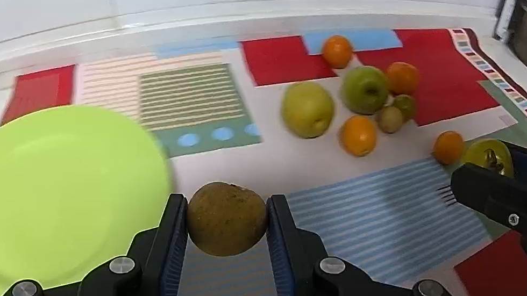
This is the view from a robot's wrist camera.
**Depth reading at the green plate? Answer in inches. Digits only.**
9.4

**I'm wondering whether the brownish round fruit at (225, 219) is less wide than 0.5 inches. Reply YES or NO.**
NO

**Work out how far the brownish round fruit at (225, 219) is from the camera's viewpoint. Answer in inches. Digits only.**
4.0

